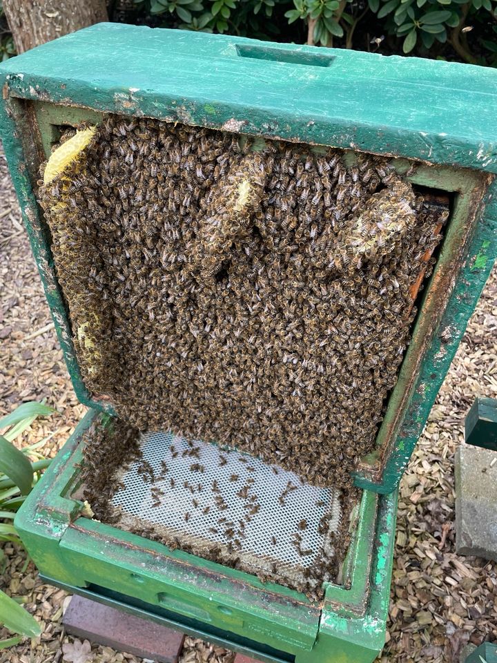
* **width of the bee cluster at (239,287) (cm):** 39.1
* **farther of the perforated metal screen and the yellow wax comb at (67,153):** perforated metal screen
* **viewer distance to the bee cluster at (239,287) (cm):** 66.9
